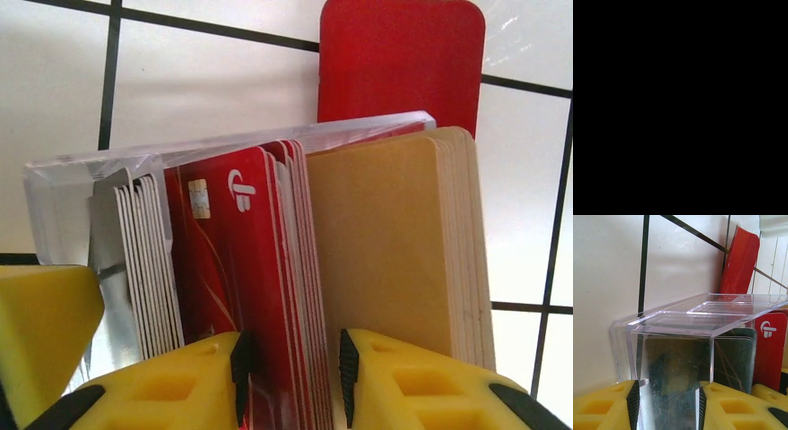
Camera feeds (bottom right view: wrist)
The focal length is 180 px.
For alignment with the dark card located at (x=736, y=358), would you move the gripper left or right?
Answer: right
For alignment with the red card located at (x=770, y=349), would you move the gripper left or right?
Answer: right
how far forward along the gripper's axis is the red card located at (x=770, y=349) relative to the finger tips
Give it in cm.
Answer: 1.9 cm
